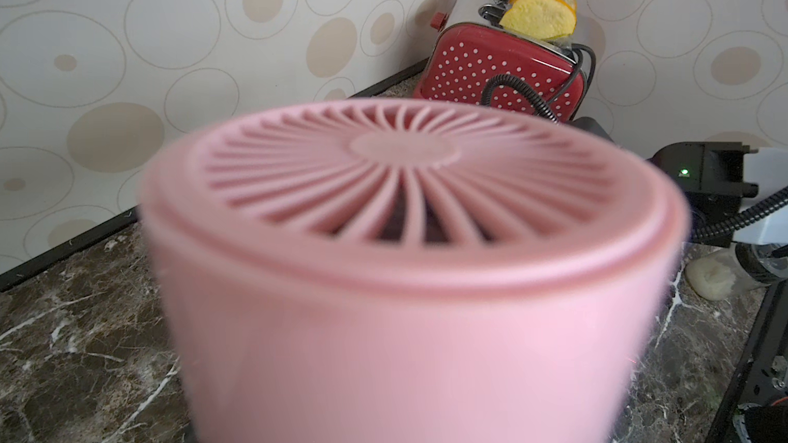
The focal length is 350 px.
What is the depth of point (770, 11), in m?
0.504
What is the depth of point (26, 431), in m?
0.367
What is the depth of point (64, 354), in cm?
40.5
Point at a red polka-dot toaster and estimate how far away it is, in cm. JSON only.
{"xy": [480, 52], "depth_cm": 54.0}
